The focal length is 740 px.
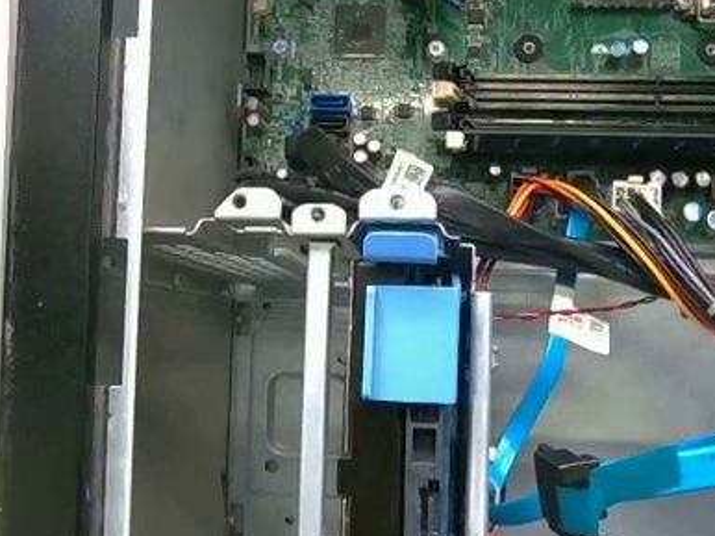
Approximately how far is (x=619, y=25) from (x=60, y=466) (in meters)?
0.270

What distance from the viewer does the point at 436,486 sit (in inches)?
6.52

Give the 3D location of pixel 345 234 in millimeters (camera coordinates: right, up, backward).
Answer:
(-3, 7, -169)

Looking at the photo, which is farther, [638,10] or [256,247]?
[638,10]

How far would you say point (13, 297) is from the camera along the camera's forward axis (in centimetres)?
15.7

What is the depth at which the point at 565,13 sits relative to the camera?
31.0cm

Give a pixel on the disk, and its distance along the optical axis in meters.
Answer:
[412,355], 0.162 meters

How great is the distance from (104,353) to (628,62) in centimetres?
24.4

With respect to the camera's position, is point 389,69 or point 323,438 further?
point 389,69

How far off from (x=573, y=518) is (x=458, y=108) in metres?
0.172

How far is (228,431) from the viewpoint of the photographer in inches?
12.47

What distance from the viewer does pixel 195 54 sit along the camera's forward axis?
0.254m

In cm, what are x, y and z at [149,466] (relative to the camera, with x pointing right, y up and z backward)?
(-6.3, -6.0, -22.3)

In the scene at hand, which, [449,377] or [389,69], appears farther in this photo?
[389,69]

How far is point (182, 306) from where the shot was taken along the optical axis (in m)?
0.261

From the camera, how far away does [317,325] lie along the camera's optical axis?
0.170 metres

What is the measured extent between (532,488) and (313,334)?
0.592 ft

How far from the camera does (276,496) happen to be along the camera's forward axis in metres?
0.318

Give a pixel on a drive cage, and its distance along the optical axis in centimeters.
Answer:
(228, 418), 31.7 centimeters
